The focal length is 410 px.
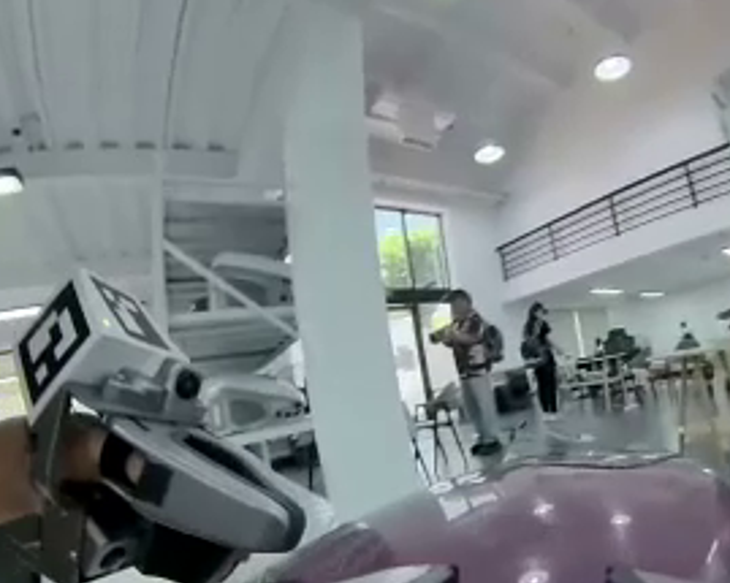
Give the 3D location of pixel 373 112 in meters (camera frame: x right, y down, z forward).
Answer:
(0.014, -2.928, 6.918)

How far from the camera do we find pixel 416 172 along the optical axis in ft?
25.580

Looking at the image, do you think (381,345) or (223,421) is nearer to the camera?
(381,345)

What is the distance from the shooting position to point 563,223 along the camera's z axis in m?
7.057

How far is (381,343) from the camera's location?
140.2 cm

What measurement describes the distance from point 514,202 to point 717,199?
4124 mm

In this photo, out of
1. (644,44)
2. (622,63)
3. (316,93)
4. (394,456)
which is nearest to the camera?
(394,456)

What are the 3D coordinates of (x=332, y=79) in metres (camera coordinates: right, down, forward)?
(-0.160, -0.806, 1.619)

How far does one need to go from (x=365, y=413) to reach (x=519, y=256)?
289.29 inches

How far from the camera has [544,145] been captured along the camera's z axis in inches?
295.92

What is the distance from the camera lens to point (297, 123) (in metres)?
1.581

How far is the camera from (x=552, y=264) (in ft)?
23.527

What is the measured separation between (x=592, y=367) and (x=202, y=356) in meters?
5.357

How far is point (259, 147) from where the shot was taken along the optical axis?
2.675 meters

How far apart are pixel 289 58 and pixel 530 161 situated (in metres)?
7.165

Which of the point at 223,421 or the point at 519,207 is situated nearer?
the point at 223,421

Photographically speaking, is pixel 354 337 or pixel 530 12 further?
pixel 530 12

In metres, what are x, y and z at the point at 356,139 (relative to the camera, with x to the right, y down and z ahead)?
(-0.048, -0.560, 1.584)

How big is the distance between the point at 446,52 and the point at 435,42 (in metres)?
0.313

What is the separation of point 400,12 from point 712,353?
230.60 inches

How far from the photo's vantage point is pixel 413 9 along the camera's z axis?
17.820 ft

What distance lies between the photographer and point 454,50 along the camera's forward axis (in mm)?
6235

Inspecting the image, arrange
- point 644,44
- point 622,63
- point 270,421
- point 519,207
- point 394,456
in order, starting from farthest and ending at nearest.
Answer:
point 519,207
point 644,44
point 622,63
point 270,421
point 394,456
